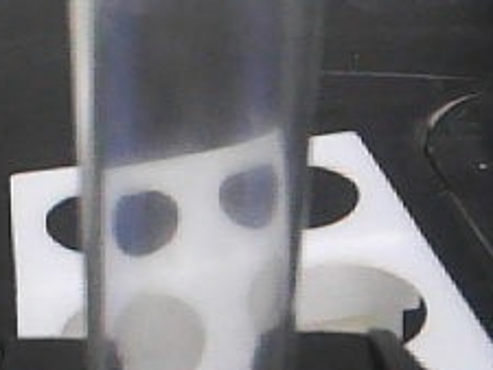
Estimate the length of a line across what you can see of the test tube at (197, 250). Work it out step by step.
Actual size ≈ 1.8 cm
Opposite edges: (86, 250), (296, 250)
Apparent size = 296 − 86 = 210 px
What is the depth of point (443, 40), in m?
0.456
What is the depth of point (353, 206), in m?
0.254
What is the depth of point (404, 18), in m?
0.477
